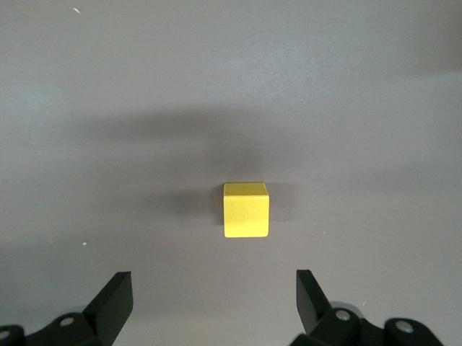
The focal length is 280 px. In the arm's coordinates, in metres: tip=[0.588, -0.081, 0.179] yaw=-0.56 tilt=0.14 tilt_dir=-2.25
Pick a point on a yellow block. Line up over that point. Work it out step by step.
Yellow block: pixel (246, 200)
Going straight down, the gripper lands at: (224, 189)
Gap right in the image ≈ 0.025 m
Gap up in the image ≈ -0.007 m
Image right, in the arm's axes = (cos(yaw), sin(yaw)) = (cos(-0.56), sin(-0.56)) = (0.847, -0.531)
Image up, in the arm's axes = (-sin(yaw), cos(yaw)) = (0.531, 0.847)
Move = gap right · image right + gap up · image up = 0.025 · (0.847, -0.531) + (-0.007) · (0.531, 0.847) = (0.017, -0.019) m
Target = tip + move = (0.588, -0.081) + (0.017, -0.019) = (0.605, -0.100) m
Length of the move = √(0.017² + (-0.019)²) = 0.025 m
Already lined up (within 0.02 m)? 0.025 ≥ 0.02, so no
